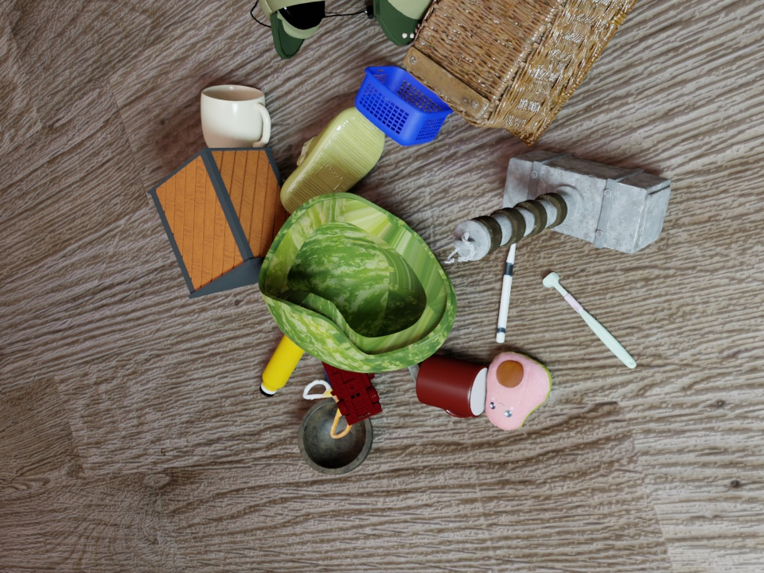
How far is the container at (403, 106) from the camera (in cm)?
97.3
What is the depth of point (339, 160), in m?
1.026
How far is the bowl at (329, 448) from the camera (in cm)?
115.8
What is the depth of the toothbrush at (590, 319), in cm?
92.0
